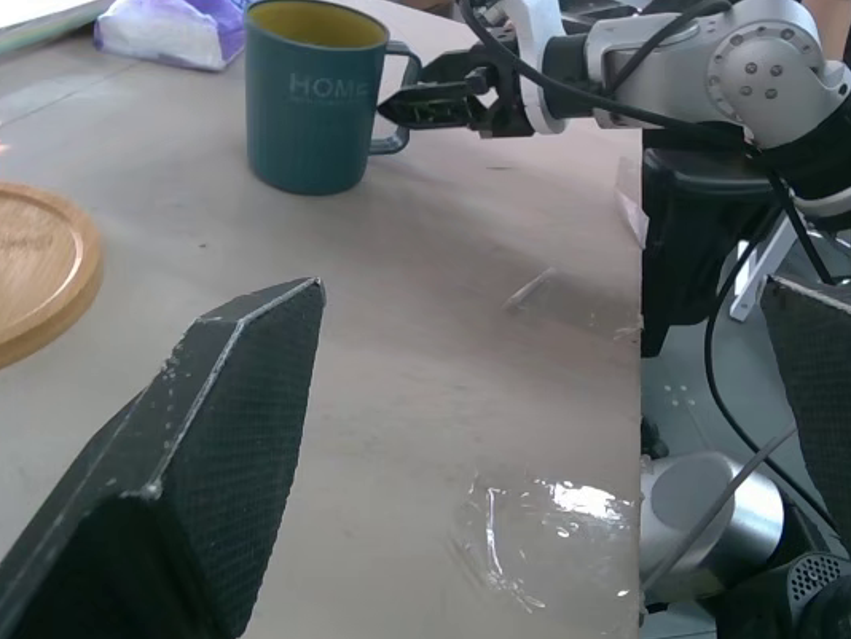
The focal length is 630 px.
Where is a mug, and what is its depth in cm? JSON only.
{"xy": [309, 90], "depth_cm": 33.1}
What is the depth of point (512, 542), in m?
0.226
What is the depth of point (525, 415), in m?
0.276
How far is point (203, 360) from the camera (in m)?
0.067
